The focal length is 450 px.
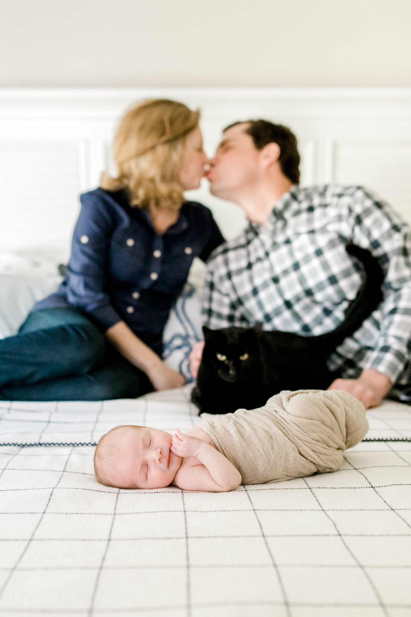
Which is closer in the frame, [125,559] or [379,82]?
[125,559]

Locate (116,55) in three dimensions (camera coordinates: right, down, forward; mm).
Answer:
(-379, -1077, 1926)

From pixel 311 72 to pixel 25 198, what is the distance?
138cm

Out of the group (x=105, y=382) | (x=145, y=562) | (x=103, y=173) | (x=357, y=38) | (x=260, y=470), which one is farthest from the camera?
(x=357, y=38)

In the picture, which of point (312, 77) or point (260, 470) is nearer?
point (260, 470)

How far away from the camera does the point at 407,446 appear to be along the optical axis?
37.5 inches

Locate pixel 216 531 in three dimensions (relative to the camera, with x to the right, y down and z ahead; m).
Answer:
(0.02, 0.31, 0.62)

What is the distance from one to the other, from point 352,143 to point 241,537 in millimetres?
1867

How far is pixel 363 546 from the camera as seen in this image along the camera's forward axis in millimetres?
590

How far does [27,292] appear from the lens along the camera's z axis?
158 centimetres

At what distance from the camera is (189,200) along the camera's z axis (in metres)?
1.80

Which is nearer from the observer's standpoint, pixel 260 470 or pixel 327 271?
pixel 260 470

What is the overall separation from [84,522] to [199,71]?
1.89 m

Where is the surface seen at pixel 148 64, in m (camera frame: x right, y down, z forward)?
(-0.24, -1.05, 1.95)

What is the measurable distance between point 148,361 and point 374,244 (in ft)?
2.65

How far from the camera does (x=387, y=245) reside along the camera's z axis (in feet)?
4.58

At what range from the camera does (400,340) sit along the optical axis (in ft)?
4.32

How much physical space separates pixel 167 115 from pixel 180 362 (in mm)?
827

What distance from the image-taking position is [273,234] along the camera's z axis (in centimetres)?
164

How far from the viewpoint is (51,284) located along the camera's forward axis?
5.41ft

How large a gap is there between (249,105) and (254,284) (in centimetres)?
88

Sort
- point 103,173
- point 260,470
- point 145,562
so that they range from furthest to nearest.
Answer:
point 103,173, point 260,470, point 145,562

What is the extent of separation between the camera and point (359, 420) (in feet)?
2.84
